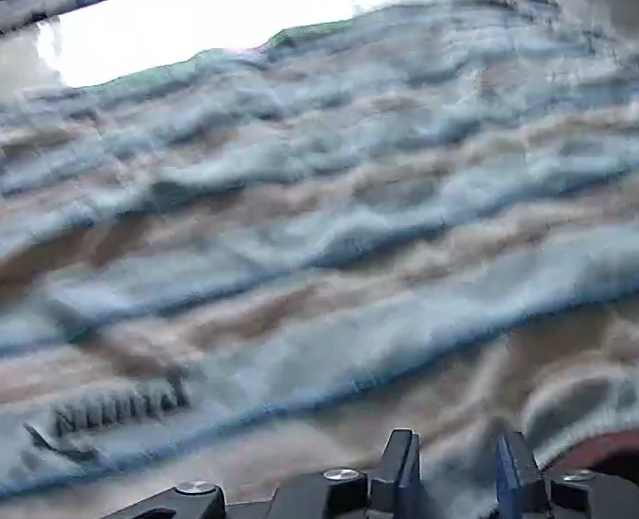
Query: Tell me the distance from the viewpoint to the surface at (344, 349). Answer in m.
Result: 0.206 m
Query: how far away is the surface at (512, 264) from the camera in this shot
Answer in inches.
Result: 8.9 in
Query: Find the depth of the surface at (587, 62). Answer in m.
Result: 0.351 m
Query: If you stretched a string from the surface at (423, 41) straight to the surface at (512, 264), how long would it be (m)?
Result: 0.216 m
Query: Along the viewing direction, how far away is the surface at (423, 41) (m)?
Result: 0.393 m
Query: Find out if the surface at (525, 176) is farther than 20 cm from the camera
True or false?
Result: true
